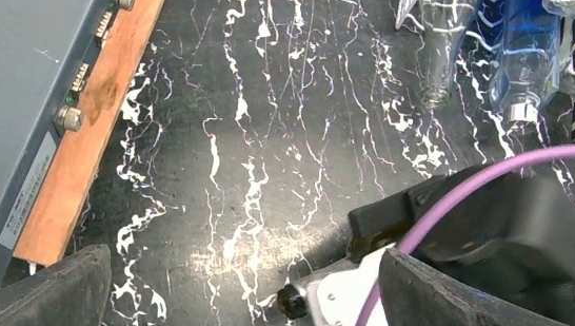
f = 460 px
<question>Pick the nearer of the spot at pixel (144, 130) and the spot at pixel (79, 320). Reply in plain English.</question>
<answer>The spot at pixel (79, 320) is the nearer one.</answer>
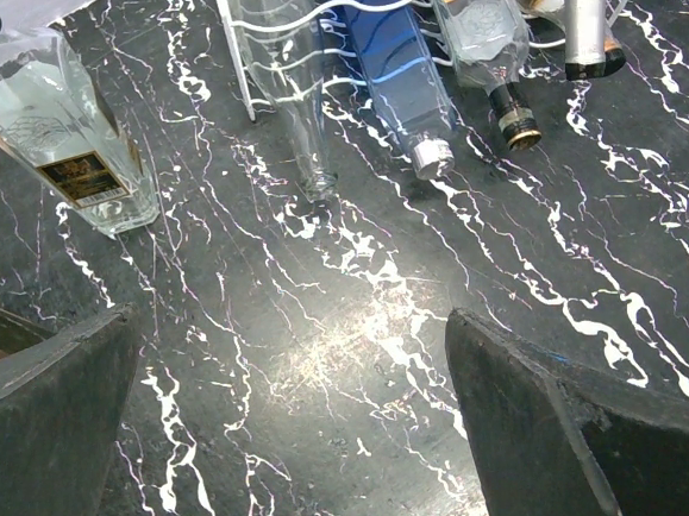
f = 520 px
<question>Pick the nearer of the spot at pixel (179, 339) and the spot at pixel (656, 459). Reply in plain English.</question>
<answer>The spot at pixel (656, 459) is the nearer one.</answer>
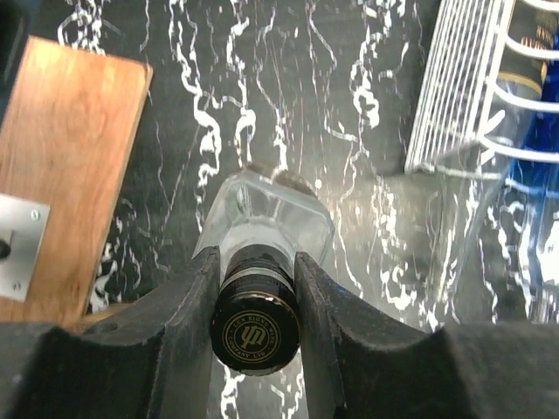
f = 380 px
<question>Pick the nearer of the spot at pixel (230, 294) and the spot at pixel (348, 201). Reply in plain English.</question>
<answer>The spot at pixel (230, 294) is the nearer one.</answer>
